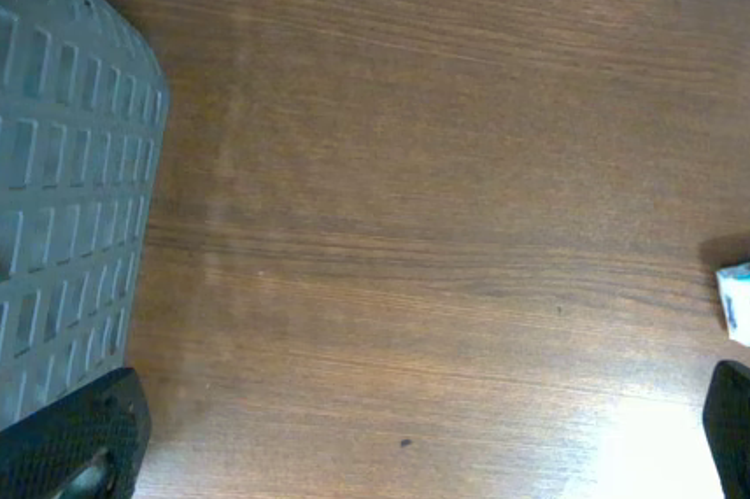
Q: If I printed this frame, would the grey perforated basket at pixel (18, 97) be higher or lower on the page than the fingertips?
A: Higher
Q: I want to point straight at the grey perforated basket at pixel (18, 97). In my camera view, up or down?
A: Up
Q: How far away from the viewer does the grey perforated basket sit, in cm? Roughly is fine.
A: About 21 cm
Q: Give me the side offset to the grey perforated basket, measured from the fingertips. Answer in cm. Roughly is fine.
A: 16 cm left
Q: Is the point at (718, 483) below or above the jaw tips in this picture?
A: Below
